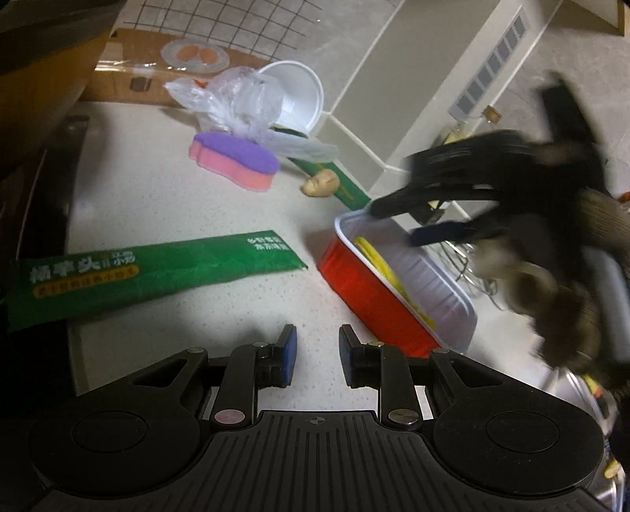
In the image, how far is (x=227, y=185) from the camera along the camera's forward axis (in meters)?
0.32

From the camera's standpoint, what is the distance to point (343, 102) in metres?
0.54

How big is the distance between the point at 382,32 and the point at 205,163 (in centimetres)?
45.1

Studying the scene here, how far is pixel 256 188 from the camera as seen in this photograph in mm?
332

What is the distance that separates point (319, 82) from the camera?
411 millimetres

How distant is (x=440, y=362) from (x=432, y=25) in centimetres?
56.0

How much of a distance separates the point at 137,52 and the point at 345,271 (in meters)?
0.43

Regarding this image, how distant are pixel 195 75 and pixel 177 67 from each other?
0.115ft

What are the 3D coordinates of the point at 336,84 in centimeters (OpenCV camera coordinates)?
(4.2, -35.7, 51.7)

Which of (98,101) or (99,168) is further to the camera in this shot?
(98,101)

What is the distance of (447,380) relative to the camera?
0.07m

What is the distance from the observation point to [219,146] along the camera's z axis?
1.008 ft

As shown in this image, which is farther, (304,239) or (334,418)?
(304,239)

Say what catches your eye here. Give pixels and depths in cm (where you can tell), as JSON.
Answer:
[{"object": "long green wrapper", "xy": [149, 271], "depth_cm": 16.7}, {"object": "red tray", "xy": [370, 294], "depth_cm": 24.7}, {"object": "stove", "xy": [35, 196]}]

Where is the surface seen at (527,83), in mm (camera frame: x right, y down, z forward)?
(439, -367, 404)

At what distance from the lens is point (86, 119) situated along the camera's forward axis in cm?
26.1

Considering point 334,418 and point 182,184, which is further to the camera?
point 182,184

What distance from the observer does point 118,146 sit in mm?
265
